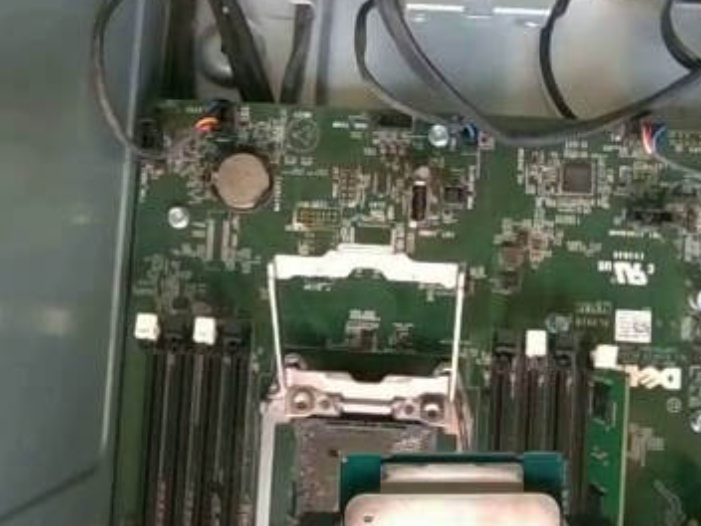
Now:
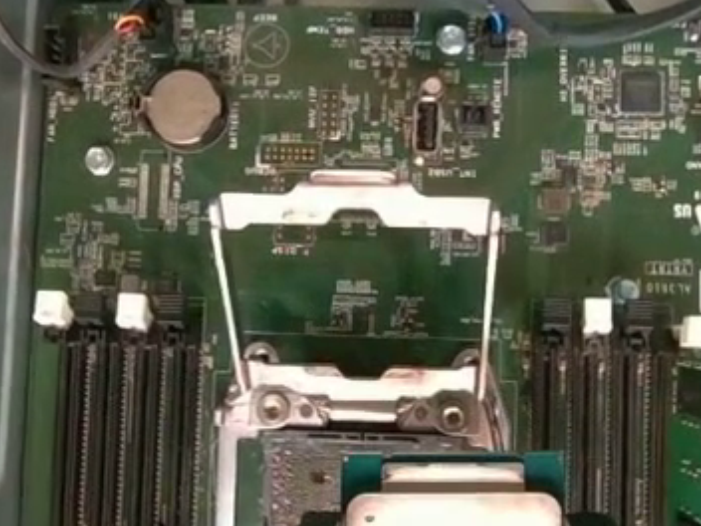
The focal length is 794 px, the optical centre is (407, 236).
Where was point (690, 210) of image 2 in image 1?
[610, 265]
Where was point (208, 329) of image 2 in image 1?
[255, 343]
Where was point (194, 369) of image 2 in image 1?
[245, 372]
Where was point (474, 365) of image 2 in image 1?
[448, 375]
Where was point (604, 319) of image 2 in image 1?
[540, 346]
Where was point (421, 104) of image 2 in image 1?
[415, 186]
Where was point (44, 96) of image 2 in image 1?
[138, 168]
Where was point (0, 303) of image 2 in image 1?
[107, 321]
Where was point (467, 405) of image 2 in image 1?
[442, 404]
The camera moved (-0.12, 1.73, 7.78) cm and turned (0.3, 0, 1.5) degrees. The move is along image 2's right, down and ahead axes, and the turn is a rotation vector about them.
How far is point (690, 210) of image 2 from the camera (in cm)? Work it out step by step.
Match in image 1: (610, 265)
Lens distortion: small
With the camera's turn undone = (610, 265) rotated by (-0.3, 0, -1.5) degrees = (611, 264)
Shift in x = 611 − 690 = -79 px
Pixels from centre = 611 − 407 = 204 px
Depth = (focal length × move right − pixels from centre × move ahead) / shift = (794 × (-0.12) − 204 × 7.78) / (-79) = (-95.28 − 1587.12) / (-79) = -1682.4 / (-79) = 21.3 cm
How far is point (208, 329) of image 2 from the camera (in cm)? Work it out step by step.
Match in image 1: (255, 343)
Lens distortion: small
With the camera's turn undone = (255, 343) rotated by (-0.3, 0, -1.5) degrees = (258, 351)
Shift in x = 258 − 208 = 50 px
Pixels from centre = 258 − 407 = -149 px
Depth = (focal length × move right − pixels from centre × move ahead) / shift = (794 × (-0.12) − (-149) × 7.78) / 50 = (-95.28 − (-1159.22)) / 50 = 1063.94 / 50 = 21.3 cm
